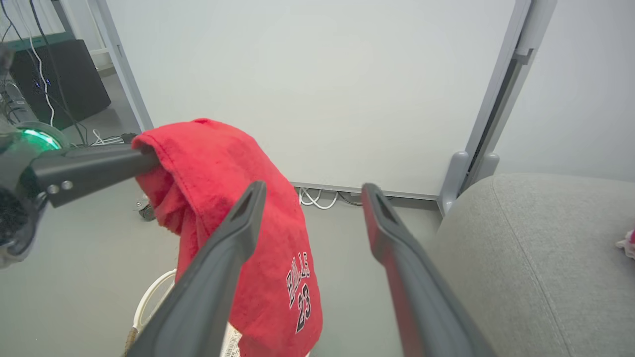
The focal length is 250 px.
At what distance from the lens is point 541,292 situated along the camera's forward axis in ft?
0.777

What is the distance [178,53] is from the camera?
63.4cm

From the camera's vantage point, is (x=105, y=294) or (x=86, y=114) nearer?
(x=105, y=294)

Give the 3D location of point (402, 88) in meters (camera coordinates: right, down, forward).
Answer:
(0.210, -0.216, 0.584)

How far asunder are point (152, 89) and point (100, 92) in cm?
146.5

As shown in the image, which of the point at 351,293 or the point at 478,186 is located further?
the point at 351,293

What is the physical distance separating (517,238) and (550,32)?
0.466 metres

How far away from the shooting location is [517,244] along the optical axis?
0.289 m

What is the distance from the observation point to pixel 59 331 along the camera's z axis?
511 mm

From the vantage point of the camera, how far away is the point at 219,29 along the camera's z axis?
0.581m

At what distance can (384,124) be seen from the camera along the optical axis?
2.115ft

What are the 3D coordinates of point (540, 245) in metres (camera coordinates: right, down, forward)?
(0.266, 0.081, 0.273)

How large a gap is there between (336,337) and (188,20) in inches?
32.02

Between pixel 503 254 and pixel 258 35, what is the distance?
636mm

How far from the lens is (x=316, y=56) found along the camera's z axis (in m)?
0.578

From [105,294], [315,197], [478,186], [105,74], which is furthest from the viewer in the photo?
[105,74]

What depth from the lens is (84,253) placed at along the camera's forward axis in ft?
2.264

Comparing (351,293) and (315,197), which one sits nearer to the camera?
(351,293)

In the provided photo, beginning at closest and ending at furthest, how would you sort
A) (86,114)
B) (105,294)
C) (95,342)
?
1. (95,342)
2. (105,294)
3. (86,114)

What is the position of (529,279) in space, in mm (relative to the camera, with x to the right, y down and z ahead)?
(234, 113, 253)

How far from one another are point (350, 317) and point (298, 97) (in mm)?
554

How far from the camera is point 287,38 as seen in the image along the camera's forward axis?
1.856 ft

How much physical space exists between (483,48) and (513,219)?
0.392m
